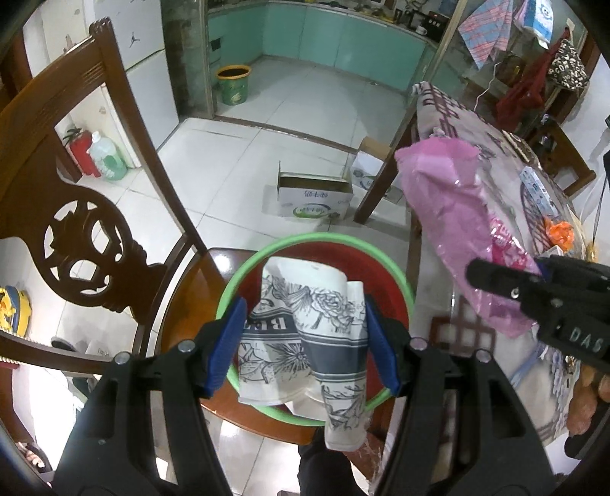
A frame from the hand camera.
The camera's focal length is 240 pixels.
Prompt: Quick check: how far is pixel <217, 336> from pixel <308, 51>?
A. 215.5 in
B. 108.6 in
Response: B

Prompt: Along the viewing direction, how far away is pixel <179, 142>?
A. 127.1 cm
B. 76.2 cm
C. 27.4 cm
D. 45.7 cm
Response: A

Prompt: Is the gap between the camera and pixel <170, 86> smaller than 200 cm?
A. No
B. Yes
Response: B

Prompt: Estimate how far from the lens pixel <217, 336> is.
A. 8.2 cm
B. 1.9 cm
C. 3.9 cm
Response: A

